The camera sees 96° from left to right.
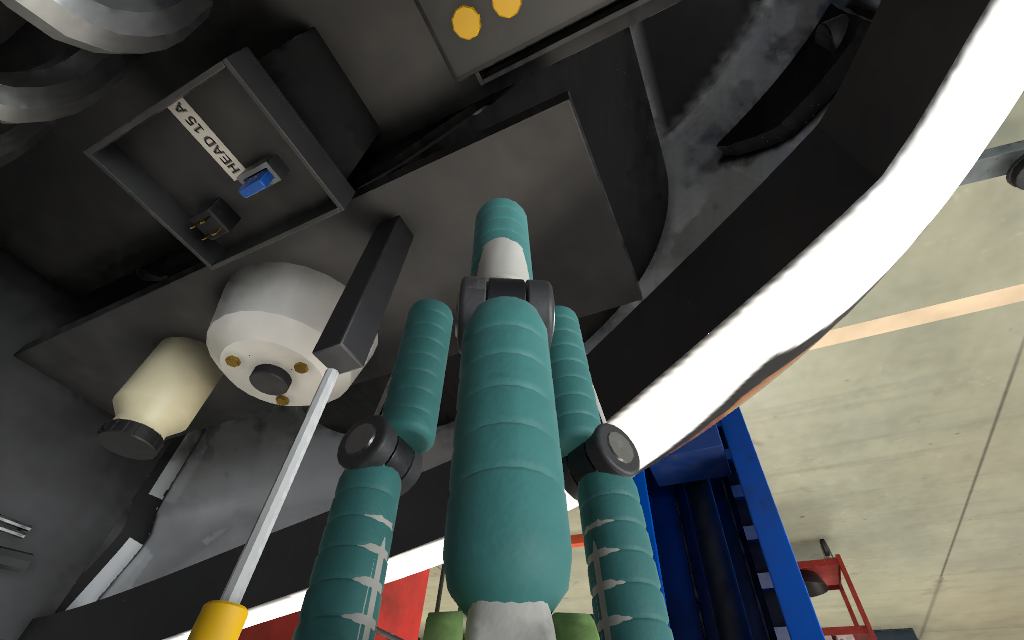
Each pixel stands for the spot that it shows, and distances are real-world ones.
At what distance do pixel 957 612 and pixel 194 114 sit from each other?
576.5 centimetres

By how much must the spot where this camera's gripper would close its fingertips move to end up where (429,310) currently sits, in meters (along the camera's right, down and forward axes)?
(-0.020, -0.001, 0.006)

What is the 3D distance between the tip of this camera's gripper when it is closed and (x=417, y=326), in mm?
23

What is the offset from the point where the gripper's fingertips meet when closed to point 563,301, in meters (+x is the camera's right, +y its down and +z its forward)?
(0.067, -0.021, 0.434)

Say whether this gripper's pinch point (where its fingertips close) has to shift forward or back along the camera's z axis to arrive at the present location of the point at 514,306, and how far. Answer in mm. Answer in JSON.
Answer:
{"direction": "back", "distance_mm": 59}

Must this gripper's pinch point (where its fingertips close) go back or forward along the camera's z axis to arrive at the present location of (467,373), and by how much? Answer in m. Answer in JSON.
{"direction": "back", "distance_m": 0.066}

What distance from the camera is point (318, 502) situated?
78.1cm

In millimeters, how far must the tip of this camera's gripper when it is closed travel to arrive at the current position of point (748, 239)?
252

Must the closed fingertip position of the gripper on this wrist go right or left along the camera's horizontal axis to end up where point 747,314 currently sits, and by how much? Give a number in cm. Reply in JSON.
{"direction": "right", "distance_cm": 15.6}

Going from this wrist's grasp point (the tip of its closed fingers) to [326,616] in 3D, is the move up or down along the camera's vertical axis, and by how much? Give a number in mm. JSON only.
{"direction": "down", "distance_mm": 53}

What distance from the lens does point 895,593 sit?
3584 millimetres

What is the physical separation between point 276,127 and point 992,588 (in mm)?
5250

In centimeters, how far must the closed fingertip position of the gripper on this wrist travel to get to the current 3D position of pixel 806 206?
25.3

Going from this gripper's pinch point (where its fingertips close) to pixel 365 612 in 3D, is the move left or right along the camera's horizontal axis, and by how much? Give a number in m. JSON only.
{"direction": "left", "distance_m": 0.021}

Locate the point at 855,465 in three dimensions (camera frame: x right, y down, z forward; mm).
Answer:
(1792, 759, 2424)

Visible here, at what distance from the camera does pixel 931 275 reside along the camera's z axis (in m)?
1.605

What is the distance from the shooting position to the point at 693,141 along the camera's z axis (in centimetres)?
91.4

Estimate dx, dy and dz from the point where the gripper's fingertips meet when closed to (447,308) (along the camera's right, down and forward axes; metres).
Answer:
(-0.015, -0.002, 0.011)

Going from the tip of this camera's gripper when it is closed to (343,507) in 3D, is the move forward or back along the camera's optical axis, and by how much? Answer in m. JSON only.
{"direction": "back", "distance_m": 0.036}

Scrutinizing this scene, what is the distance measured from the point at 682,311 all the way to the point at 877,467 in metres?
2.856
